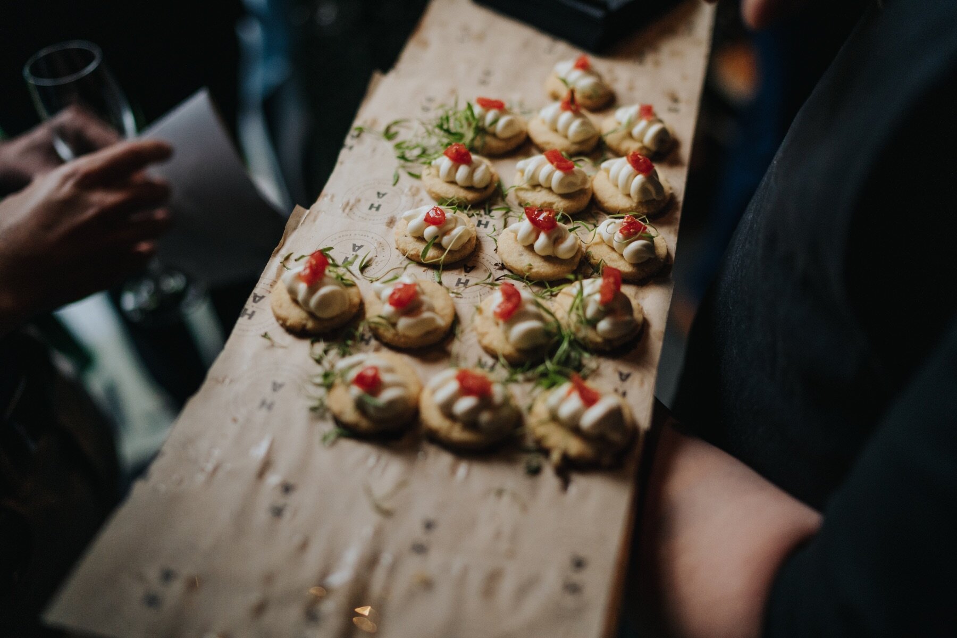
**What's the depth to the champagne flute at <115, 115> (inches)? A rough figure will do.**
It's about 20in away.

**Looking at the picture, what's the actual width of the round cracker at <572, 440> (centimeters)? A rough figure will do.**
5cm wide.

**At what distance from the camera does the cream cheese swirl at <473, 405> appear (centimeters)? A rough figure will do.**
I'd say 38cm.

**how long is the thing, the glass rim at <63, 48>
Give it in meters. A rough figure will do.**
I'd say 0.05m.

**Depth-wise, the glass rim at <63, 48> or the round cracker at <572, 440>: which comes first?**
The round cracker is closer.

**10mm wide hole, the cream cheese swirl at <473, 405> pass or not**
no

